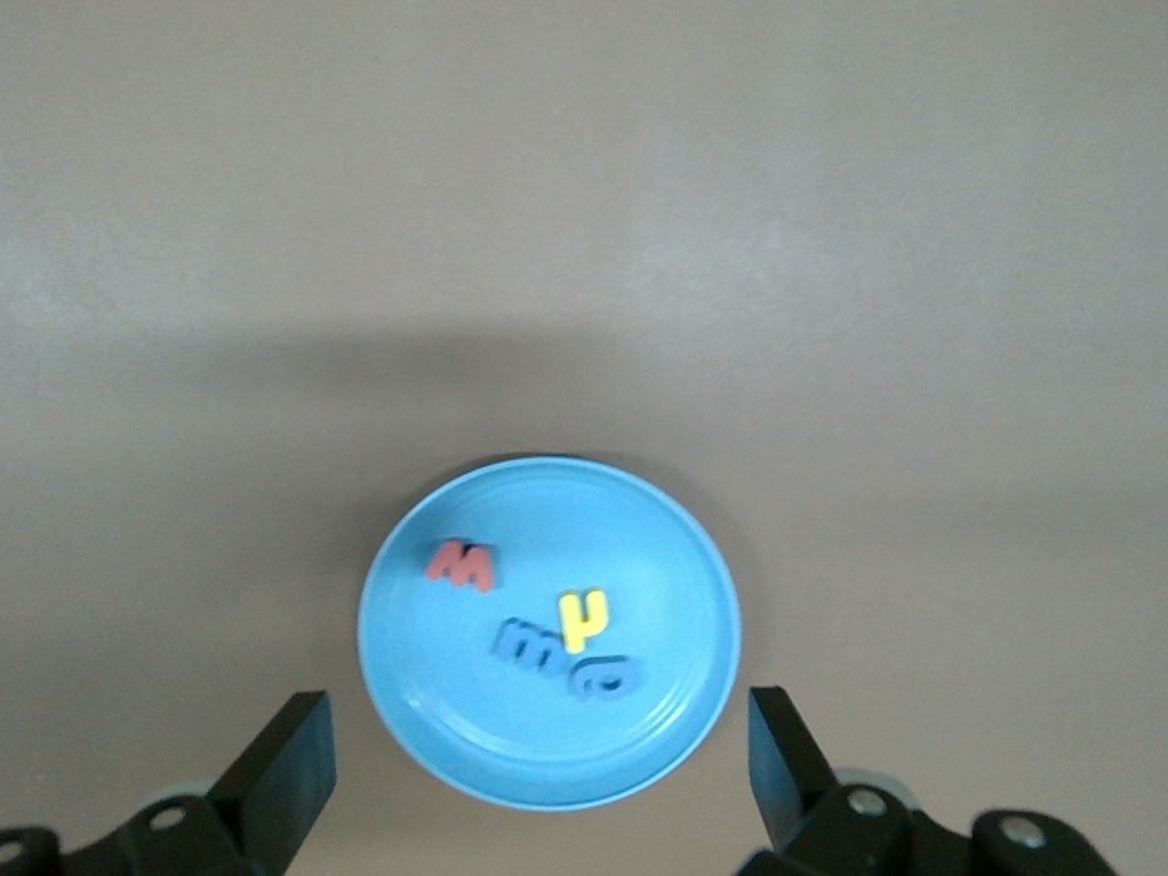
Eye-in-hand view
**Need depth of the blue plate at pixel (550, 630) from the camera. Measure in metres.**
0.388 m.

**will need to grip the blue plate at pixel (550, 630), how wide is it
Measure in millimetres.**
199 mm.

